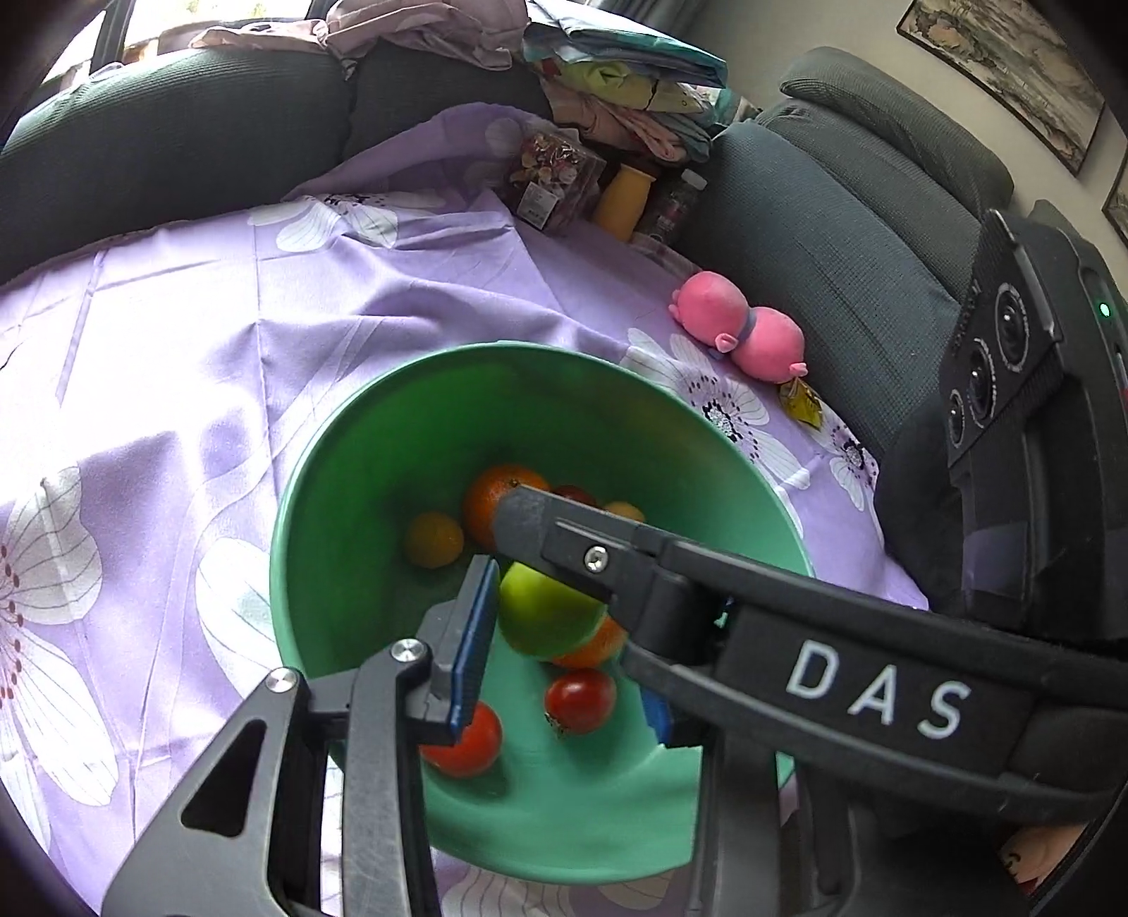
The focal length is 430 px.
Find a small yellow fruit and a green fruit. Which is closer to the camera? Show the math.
Small yellow fruit: at (432, 542), depth ≈ 17.6 cm
Green fruit: at (546, 618), depth ≈ 11.4 cm
Compare the depths: 11.4 < 17.6
Answer: green fruit
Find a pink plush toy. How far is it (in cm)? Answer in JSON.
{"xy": [761, 338], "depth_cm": 44.7}
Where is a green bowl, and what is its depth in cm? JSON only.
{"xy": [601, 807], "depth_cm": 12.9}
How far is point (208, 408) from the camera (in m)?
0.168
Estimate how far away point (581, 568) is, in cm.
8.5
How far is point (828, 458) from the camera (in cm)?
46.8
